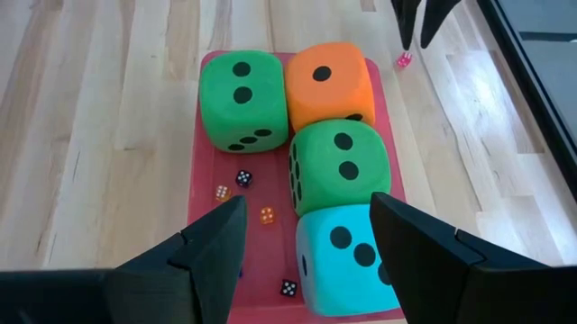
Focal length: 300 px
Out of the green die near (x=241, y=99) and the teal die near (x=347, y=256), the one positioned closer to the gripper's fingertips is the teal die.
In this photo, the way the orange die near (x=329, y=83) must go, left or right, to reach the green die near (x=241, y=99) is left.
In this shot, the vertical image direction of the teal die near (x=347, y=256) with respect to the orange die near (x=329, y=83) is down.
